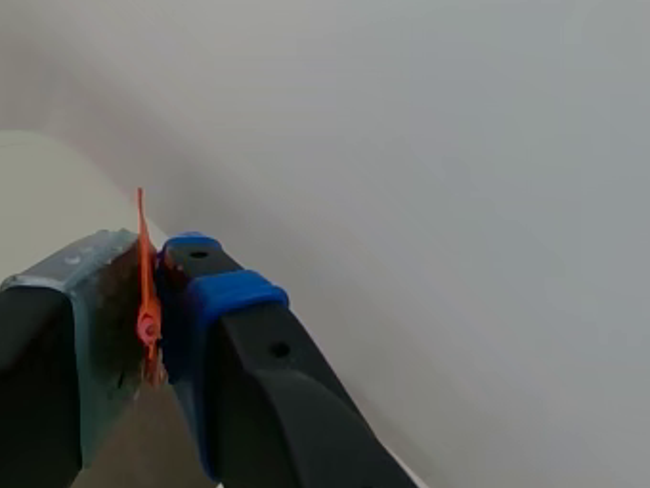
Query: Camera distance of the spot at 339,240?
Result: Roughly 705 mm from the viewpoint.
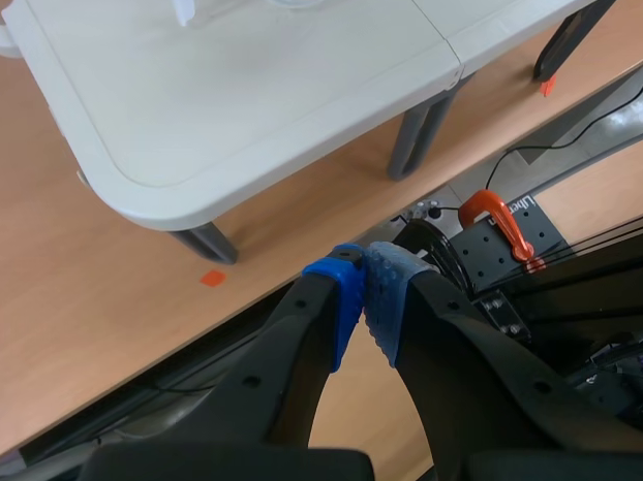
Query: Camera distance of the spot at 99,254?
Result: Roughly 491 mm from the viewpoint.
